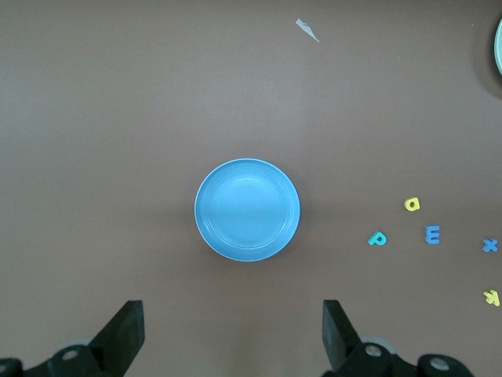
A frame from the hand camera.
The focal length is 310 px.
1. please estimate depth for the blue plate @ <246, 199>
58.7 cm
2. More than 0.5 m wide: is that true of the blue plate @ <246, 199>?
no
